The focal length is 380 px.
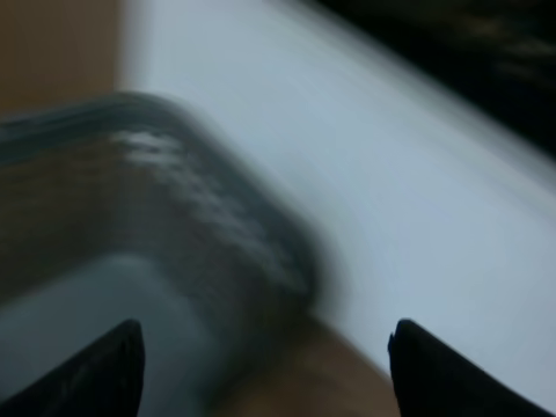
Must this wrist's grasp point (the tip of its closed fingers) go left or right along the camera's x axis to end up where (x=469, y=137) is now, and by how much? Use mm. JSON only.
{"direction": "right", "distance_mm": 190}

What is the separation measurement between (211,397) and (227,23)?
0.469 meters

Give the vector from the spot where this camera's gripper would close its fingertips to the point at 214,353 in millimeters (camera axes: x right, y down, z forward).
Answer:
(-84, 169, 426)

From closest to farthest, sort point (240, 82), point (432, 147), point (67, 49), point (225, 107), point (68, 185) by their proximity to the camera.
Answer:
point (432, 147) < point (68, 185) < point (240, 82) < point (225, 107) < point (67, 49)

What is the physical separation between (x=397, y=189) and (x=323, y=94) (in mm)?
134

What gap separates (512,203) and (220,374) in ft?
1.332

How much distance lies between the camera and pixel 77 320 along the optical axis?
0.473m

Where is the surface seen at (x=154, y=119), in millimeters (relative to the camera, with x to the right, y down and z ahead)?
(-142, -102, 426)

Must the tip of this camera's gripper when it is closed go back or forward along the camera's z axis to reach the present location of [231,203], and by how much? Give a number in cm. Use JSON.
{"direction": "forward", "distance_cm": 34.1}

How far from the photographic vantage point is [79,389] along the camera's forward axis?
0.220 ft

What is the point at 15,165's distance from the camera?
35.1 cm

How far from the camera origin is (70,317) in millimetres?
472

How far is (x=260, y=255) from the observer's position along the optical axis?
46.7 centimetres

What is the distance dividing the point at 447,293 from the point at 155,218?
38.1 centimetres

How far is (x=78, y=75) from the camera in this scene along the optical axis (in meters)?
0.594

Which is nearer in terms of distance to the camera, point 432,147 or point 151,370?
point 432,147

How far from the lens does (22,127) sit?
0.338 m

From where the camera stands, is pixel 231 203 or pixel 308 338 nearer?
pixel 231 203

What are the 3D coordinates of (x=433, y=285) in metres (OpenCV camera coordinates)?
(0.188, 0.093, 0.459)

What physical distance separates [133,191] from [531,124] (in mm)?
459

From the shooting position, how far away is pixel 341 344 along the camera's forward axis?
2.006ft

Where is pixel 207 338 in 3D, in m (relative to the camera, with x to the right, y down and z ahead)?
(-0.100, 0.186, 0.531)

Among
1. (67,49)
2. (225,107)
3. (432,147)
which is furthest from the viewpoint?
(67,49)

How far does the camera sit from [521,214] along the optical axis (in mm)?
367

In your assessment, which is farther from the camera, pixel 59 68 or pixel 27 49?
pixel 59 68

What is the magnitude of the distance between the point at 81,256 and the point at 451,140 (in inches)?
19.18

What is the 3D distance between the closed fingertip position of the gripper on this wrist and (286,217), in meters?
0.353
